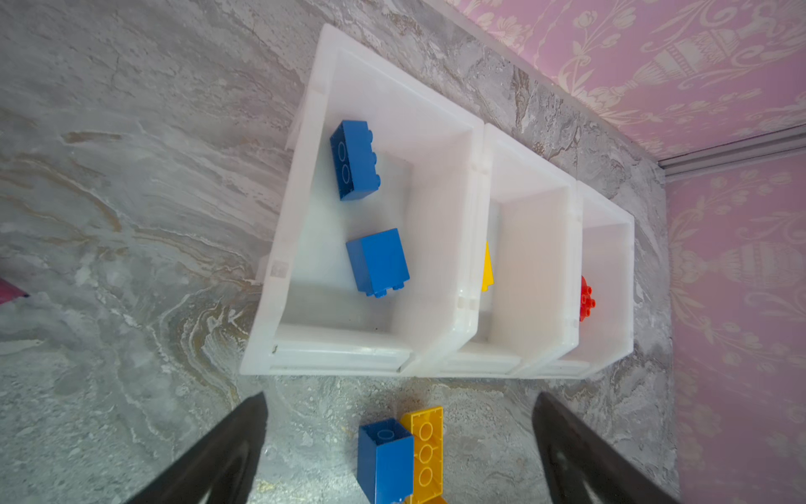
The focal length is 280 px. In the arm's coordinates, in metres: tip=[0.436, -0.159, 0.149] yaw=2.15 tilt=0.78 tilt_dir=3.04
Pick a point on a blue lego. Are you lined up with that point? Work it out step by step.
Blue lego: at (376, 250)
Where the gripper would land if lowered straight down: (322, 352)
Offset right in the image: about 0.039 m
Offset up in the image: about 0.060 m
Image right, in the arm's axes = (cos(yaw), sin(yaw)) = (cos(2.15), sin(2.15)) = (-0.547, 0.837)
Image up, in the arm's axes = (-sin(yaw), cos(yaw)) = (-0.837, -0.547)
Move = offset right * image right + offset up * image up = 0.039 * (-0.547, 0.837) + 0.060 * (-0.837, -0.547) = (-0.072, 0.000) m
Goal = tip + move = (0.436, -0.159) + (-0.072, 0.000) = (0.364, -0.159) m
Distance to move = sqrt((-0.072)^2 + 0.000^2) = 0.072 m
Lined up (within 0.02 m)? 0.072 >= 0.02, so no
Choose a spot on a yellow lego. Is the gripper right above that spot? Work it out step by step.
Yellow lego: at (423, 422)
Where the gripper would land if lowered straight down: (322, 352)
Offset right in the image: about 0.090 m
Offset up in the image: about -0.067 m
Image right, in the arm's axes = (cos(yaw), sin(yaw)) = (cos(2.15), sin(2.15)) = (-0.547, 0.837)
Image up, in the arm's axes = (-sin(yaw), cos(yaw)) = (-0.837, -0.547)
Move = offset right * image right + offset up * image up = 0.090 * (-0.547, 0.837) + (-0.067) * (-0.837, -0.547) = (0.007, 0.112) m
Goal = tip + move = (0.436, -0.159) + (0.007, 0.112) = (0.443, -0.047) m
Distance to move = sqrt(0.007^2 + 0.112^2) = 0.112 m
Lined up (within 0.02 m)? 0.112 >= 0.02, so no
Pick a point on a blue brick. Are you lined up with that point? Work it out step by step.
Blue brick: at (351, 139)
Where the gripper would land if lowered straight down: (322, 352)
Offset right in the image: about 0.019 m
Offset up in the image: about 0.133 m
Image right, in the arm's axes = (cos(yaw), sin(yaw)) = (cos(2.15), sin(2.15)) = (-0.547, 0.837)
Image up, in the arm's axes = (-sin(yaw), cos(yaw)) = (-0.837, -0.547)
Move = offset right * image right + offset up * image up = 0.019 * (-0.547, 0.837) + 0.133 * (-0.837, -0.547) = (-0.122, -0.057) m
Goal = tip + move = (0.436, -0.159) + (-0.122, -0.057) = (0.314, -0.216) m
Distance to move = sqrt((-0.122)^2 + (-0.057)^2) = 0.135 m
Lined up (within 0.02 m)? 0.135 >= 0.02, so no
